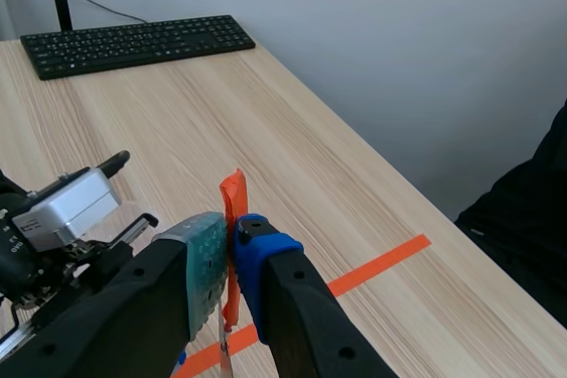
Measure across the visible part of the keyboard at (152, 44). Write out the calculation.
Physical size ≈ 40.8 cm
Endpoints: (29, 58), (247, 34)
Size in pixels = sqrt((247 - 29)^2 + (58 - 34)^2) = 219 px
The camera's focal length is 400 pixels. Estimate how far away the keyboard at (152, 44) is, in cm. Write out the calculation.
Depth = focal length * physical size / size in pixels = 400 * 40.8 / 219 = 74.5 cm
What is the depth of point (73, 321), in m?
0.070
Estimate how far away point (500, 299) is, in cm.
51.4
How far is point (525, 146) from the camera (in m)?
0.964
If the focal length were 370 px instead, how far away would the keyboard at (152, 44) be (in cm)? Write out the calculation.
Depth = focal length * physical size / size in pixels = 370 * 40.8 / 219 = 68.9 cm
